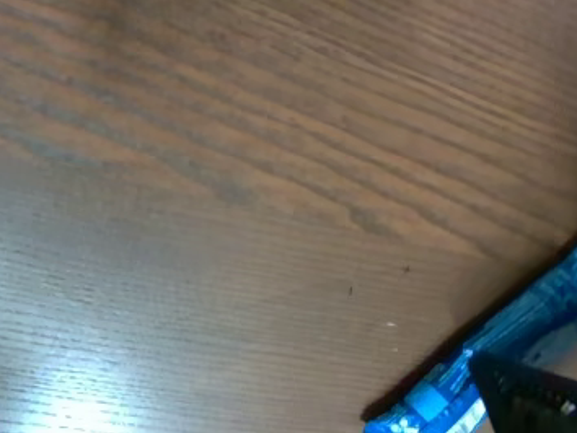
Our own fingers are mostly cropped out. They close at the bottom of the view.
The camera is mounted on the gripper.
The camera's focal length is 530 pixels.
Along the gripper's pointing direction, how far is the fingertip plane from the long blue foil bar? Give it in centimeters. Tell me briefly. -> Something like 22 cm.
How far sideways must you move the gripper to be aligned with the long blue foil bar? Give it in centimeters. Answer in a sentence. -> That's 22 cm right.
